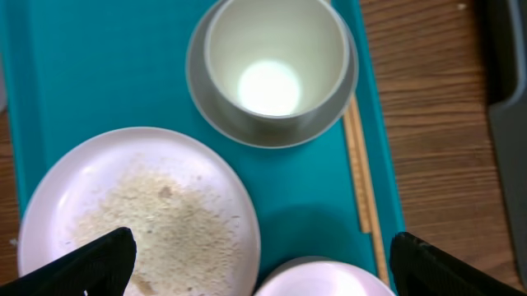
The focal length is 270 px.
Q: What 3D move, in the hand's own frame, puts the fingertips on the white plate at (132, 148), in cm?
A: The fingertips will meet the white plate at (132, 148) after a gripper-frame move of 11.0 cm to the left, 2.6 cm down and 13.0 cm forward.
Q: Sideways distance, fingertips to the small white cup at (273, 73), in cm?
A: The left/right displacement of the small white cup at (273, 73) relative to the tool tip is 0.8 cm to the right.
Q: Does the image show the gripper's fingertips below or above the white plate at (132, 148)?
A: In the image, the gripper's fingertips are below the white plate at (132, 148).
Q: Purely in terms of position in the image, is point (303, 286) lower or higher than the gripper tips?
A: Point (303, 286) is lower in the image.
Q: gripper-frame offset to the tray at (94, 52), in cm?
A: In the end effector's own frame, reaching the tray at (94, 52) takes a move of 15.2 cm to the left, 4.5 cm up and 17.9 cm forward.
